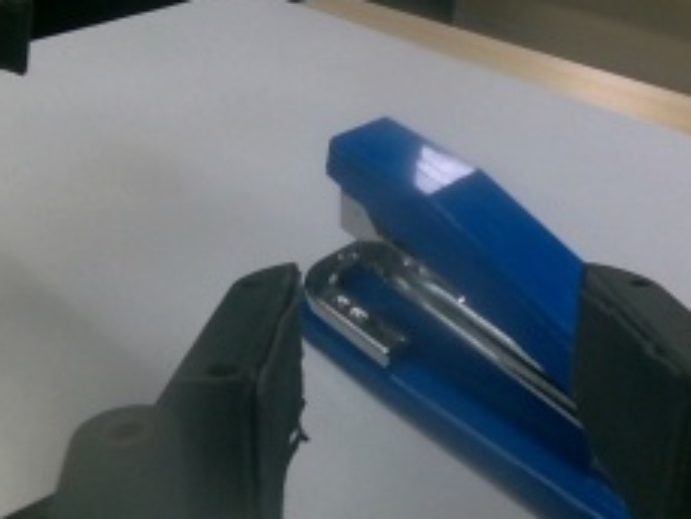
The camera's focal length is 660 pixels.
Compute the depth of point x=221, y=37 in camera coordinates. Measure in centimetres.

43.7 centimetres

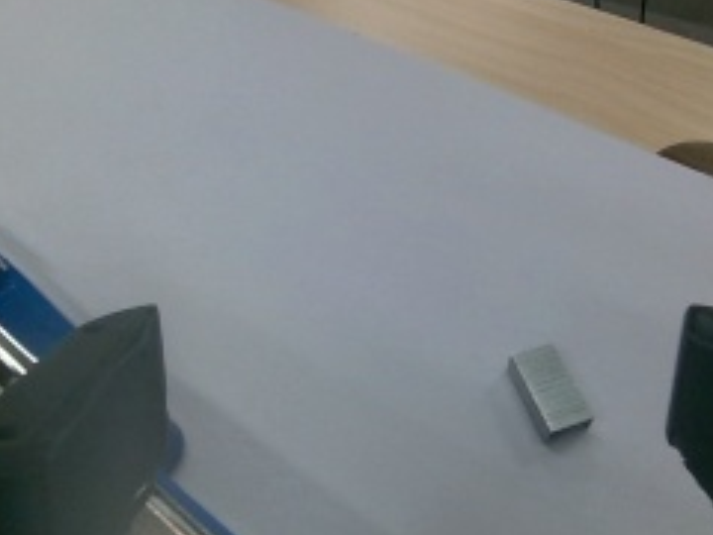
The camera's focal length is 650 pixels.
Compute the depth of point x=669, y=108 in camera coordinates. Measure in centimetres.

27.0 centimetres

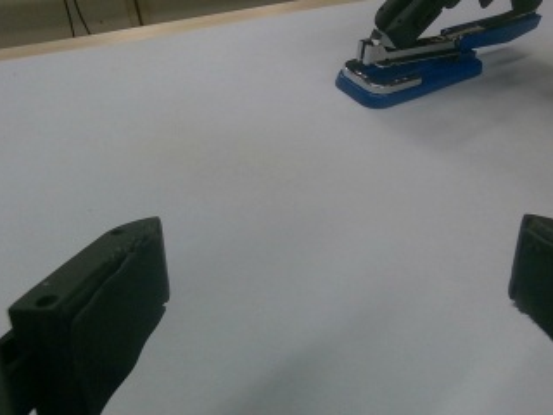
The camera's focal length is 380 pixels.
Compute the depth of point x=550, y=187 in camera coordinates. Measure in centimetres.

21.9 centimetres

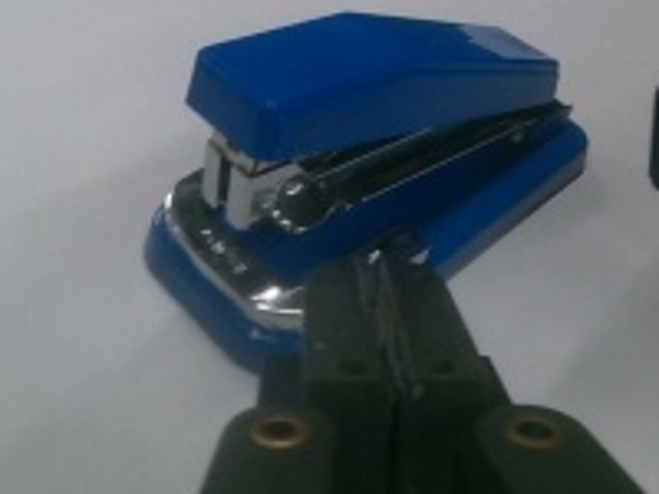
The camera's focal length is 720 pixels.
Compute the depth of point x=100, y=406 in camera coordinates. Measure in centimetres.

14.5 centimetres

